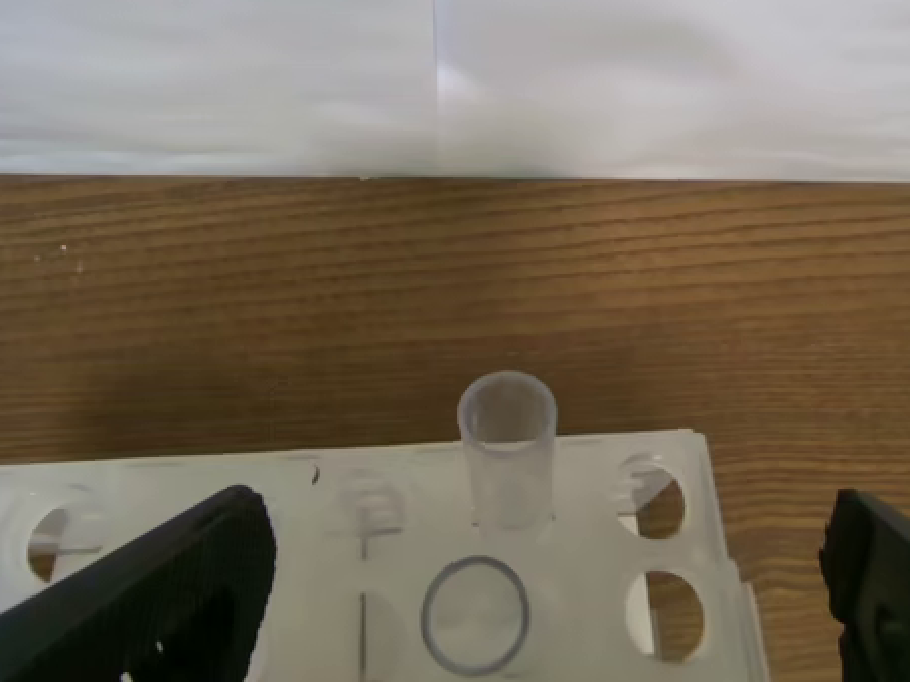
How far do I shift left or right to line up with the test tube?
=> 11 millimeters to the left
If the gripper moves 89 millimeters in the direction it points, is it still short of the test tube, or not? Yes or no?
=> No
